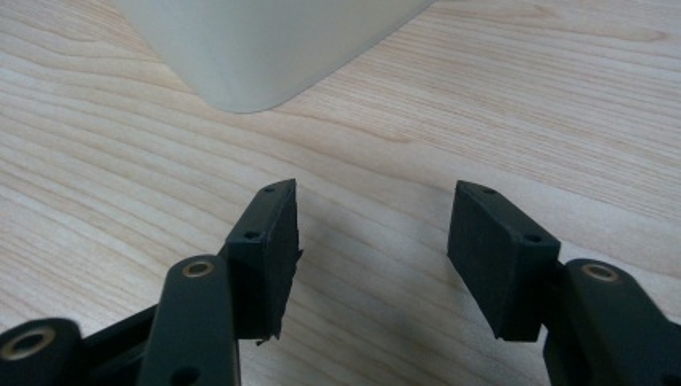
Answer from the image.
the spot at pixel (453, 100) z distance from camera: 14.4 cm
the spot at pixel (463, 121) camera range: 13.9 cm
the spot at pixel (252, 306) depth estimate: 7.2 cm
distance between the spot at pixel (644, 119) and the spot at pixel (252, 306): 16.1 cm
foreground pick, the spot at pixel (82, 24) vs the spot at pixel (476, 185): The spot at pixel (476, 185)
